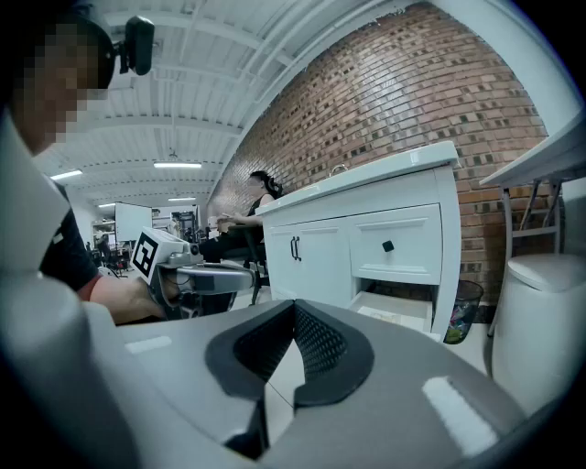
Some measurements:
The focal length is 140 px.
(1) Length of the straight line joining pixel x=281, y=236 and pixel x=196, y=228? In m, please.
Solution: about 4.34 metres
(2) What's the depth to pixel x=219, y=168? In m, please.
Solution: about 3.55 metres
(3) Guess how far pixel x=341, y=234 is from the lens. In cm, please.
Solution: about 50 centimetres
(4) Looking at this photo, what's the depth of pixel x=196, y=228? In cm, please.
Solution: about 388 centimetres
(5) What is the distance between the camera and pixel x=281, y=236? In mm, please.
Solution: about 799 millimetres
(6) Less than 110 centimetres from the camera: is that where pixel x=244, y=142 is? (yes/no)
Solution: no
